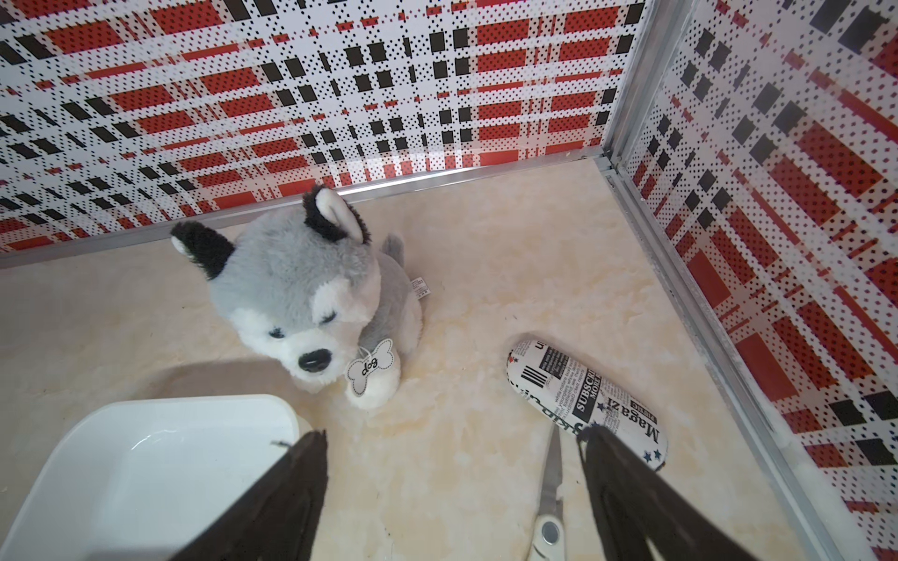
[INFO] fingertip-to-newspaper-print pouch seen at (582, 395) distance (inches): 10.1
